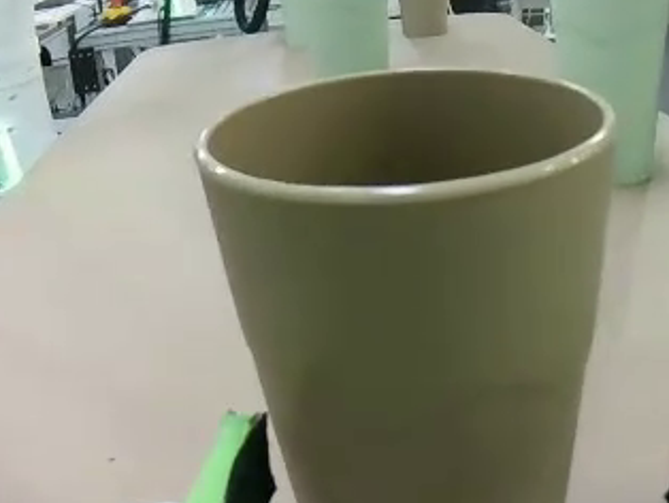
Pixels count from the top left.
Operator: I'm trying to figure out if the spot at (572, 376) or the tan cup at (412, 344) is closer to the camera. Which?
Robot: The tan cup at (412, 344).
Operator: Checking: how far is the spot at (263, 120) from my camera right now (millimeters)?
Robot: The camera is 173mm from the spot at (263, 120).
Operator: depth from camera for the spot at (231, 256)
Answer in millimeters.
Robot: Close to 150mm.
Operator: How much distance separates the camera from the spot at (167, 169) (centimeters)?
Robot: 64.8cm.
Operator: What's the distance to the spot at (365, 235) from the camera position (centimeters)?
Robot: It's 12.5cm away.
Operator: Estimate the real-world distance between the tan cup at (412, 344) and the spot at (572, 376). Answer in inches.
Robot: 1.8in or so.
